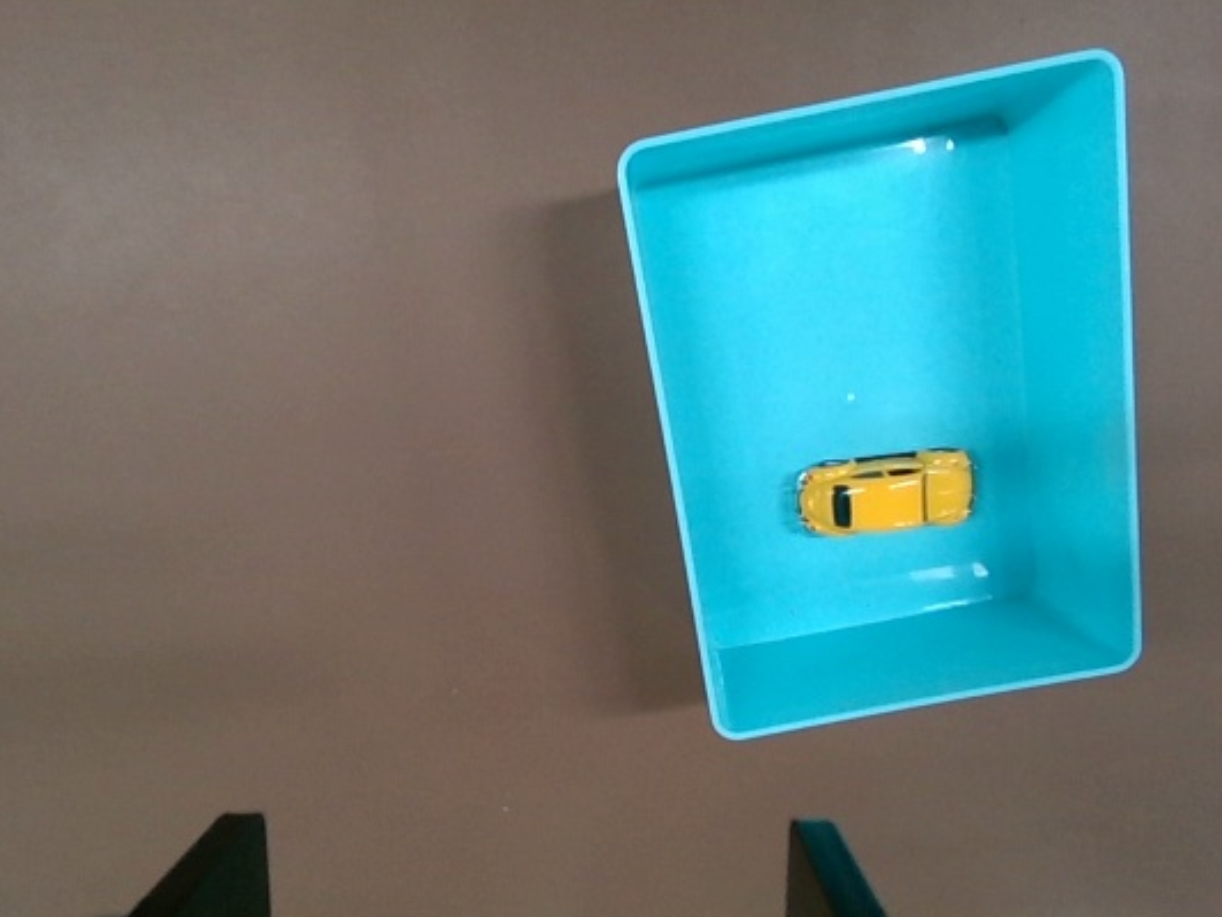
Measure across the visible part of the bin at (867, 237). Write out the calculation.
Real span ≈ 26.0 cm
Edges: (664, 440), (1132, 357)
Apparent span = √((1132 - 664)² + (440 - 357)²) = 475 px
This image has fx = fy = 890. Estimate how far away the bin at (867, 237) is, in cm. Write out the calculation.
Depth = focal length · real span / apparent span = 890 · 26.0 / 475 = 48.7 cm
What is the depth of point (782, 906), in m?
0.654
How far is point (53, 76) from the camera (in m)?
0.513
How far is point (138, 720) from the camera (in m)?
0.616
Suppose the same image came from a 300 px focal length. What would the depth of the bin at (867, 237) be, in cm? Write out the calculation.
Depth = focal length · real span / apparent span = 300 · 26.0 / 475 = 16.4 cm
